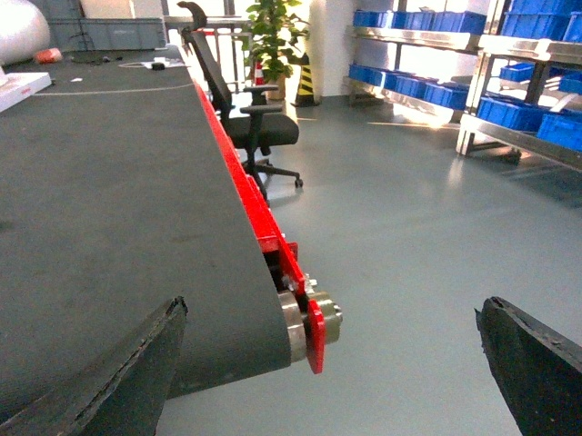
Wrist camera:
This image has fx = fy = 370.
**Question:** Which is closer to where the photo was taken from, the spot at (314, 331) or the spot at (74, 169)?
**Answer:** spot at (314, 331)

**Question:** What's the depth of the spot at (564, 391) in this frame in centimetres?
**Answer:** 7.3

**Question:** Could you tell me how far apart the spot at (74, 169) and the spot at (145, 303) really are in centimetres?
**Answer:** 50.0

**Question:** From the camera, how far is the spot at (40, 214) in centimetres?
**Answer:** 59.1

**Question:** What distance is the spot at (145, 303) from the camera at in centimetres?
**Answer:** 41.4

